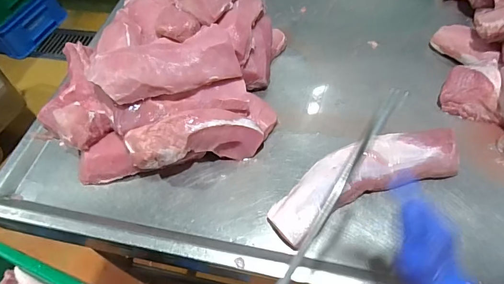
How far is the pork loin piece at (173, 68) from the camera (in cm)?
73.2
